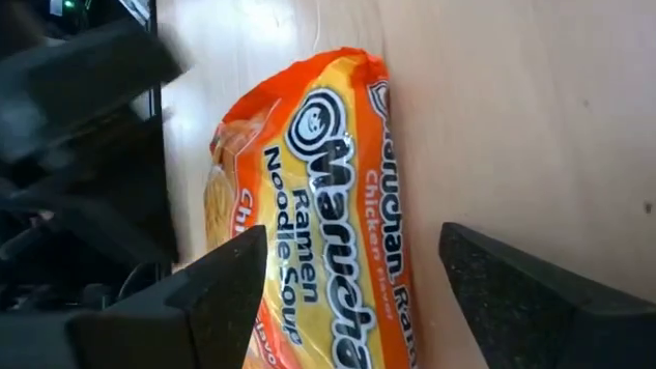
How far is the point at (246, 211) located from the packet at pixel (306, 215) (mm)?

30

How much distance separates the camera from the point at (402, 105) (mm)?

107

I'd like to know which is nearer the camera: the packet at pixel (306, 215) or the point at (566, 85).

point at (566, 85)

